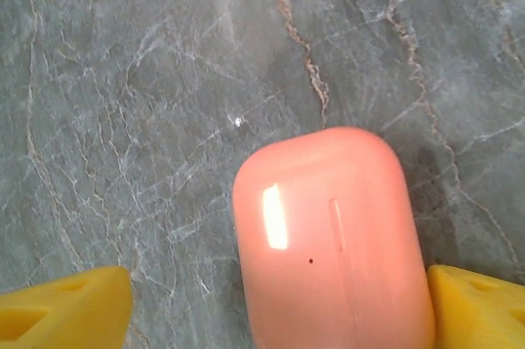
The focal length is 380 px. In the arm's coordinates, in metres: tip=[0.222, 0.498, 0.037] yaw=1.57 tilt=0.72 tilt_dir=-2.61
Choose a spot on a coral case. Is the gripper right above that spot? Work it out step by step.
Coral case: at (325, 252)
Where the gripper would land: (276, 284)
Error right in the picture ≈ 0.015 m
Error up in the picture ≈ 0.009 m
Picture right, in the arm's axes = (cos(yaw), sin(yaw)) = (cos(1.57), sin(1.57)) = (0.001, 1.000)
Picture up, in the arm's axes = (-sin(yaw), cos(yaw)) = (-1.000, 0.001)
Move = error right × picture right + error up × picture up = 0.015 × (0.001, 1.000) + 0.009 × (-1.000, 0.001) = (-0.009, 0.015) m
Target = tip + move = (0.222, 0.498) + (-0.009, 0.015) = (0.213, 0.513) m
Length of the move = √((-0.009)² + 0.015²) = 0.017 m
Lined up (within 0.02 m)? 0.017 < 0.02, so yes
